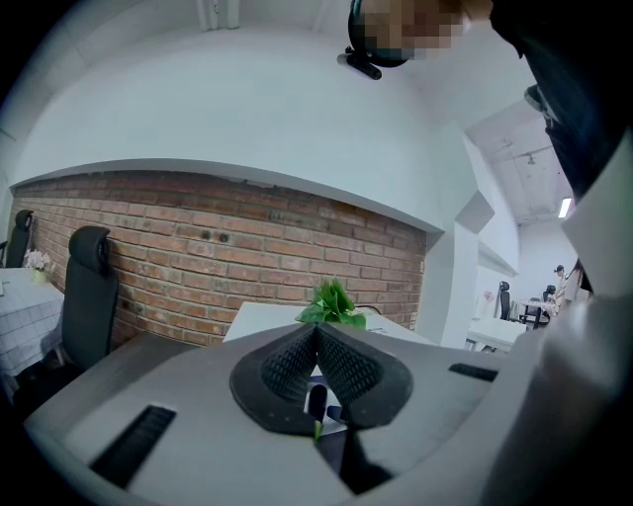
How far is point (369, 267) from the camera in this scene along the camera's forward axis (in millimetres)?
672

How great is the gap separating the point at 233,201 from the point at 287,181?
0.220 metres

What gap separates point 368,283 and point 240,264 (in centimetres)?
55.2

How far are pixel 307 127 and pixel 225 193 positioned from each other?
395 mm

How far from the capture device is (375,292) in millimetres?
677

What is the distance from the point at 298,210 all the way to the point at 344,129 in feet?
1.298

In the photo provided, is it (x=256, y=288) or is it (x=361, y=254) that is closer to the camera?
(x=256, y=288)

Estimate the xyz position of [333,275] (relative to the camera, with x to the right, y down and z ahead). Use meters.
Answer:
(0.074, 0.101, 0.616)

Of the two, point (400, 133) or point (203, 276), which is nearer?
point (203, 276)

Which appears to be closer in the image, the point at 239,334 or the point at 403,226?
the point at 239,334

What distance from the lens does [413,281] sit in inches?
30.06

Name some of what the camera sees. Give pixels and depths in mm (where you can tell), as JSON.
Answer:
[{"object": "eggplant", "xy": [317, 401]}, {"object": "black chair", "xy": [89, 288]}, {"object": "brick wall", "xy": [197, 237], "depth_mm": 464}]

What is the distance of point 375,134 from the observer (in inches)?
21.94

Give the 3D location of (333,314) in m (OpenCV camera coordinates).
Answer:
(0.035, 0.127, 0.282)

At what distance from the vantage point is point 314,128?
1.541ft

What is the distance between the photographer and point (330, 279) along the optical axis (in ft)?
2.003

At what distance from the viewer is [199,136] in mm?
350

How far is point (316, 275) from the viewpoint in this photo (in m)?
0.594
